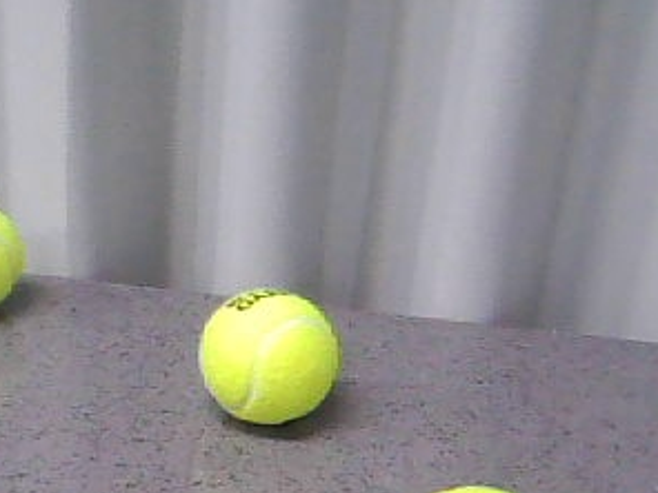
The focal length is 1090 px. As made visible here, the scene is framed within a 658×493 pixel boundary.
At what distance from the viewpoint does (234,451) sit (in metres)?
0.501

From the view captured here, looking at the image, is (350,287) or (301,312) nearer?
(301,312)

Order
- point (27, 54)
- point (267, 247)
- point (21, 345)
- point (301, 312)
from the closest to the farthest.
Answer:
point (301, 312) < point (21, 345) < point (27, 54) < point (267, 247)

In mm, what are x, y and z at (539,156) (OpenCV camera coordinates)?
(122, -52, 656)

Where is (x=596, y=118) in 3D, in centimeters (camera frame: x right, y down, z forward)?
(15.6, -7.4, 66.3)

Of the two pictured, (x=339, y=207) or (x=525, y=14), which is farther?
(x=339, y=207)

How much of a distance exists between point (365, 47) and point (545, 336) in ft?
0.659

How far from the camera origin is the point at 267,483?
0.481 metres

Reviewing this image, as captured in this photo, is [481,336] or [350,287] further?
[350,287]

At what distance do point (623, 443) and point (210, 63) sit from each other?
0.315 meters

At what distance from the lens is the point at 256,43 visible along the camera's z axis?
2.058ft

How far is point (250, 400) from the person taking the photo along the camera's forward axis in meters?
0.505

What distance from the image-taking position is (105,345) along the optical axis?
59.3 centimetres

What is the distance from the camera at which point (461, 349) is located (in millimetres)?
634

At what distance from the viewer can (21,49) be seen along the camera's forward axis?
63.3cm

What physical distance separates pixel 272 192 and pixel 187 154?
0.205 ft

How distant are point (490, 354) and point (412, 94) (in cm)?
15.8

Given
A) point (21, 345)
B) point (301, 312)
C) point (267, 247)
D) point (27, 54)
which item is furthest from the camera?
point (267, 247)

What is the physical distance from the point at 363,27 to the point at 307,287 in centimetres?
16.3

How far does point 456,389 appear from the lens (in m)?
0.585

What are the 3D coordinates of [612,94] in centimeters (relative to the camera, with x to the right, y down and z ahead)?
(16.2, -8.7, 65.7)

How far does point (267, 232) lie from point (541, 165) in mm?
166

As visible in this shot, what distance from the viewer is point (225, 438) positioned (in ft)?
1.683
